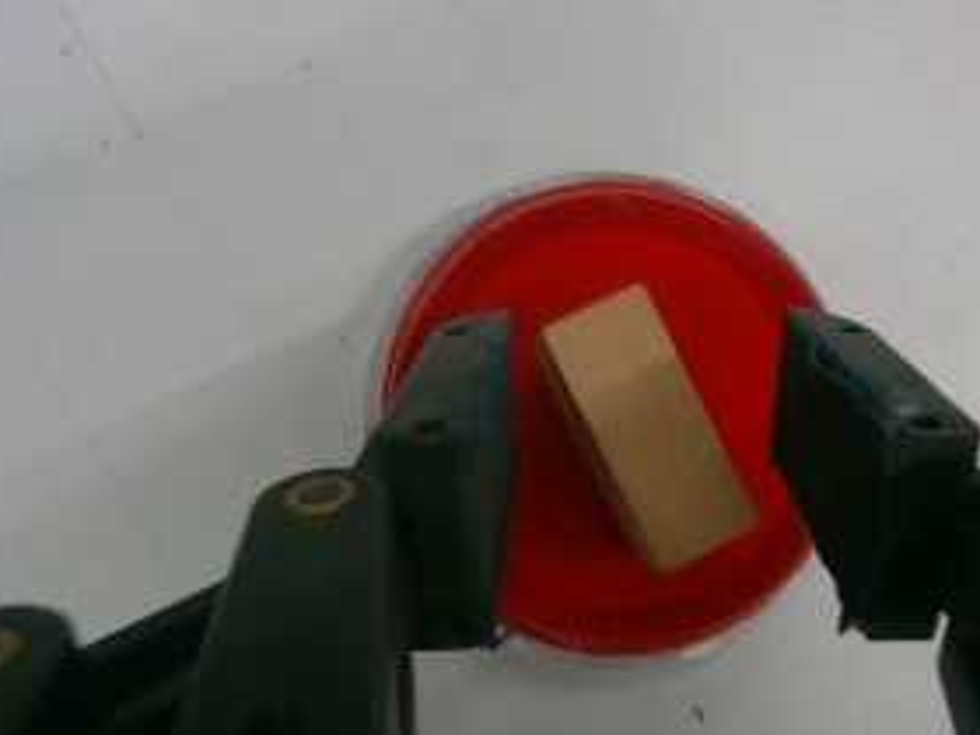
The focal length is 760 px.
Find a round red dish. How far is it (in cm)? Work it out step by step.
Pixel: (586, 236)
Opposite edges: (587, 652), (607, 184)
Size in pixels = √((607 - 587)² + (652 - 184)²) = 468 px
Real size ≈ 7.4 cm
Distance from the camera = focal length × real size / size in pixels = 760 × 7.4 / 468 = 12.0 cm
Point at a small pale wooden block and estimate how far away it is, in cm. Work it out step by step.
Pixel: (617, 379)
Opposite edges: (582, 309), (704, 553)
Size in pixels = √((704 - 582)² + (553 - 309)²) = 273 px
Real size ≈ 3.5 cm
Distance from the camera = focal length × real size / size in pixels = 760 × 3.5 / 273 = 9.7 cm
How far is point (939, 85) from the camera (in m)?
0.15
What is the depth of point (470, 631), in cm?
7.7
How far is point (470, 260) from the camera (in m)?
0.12
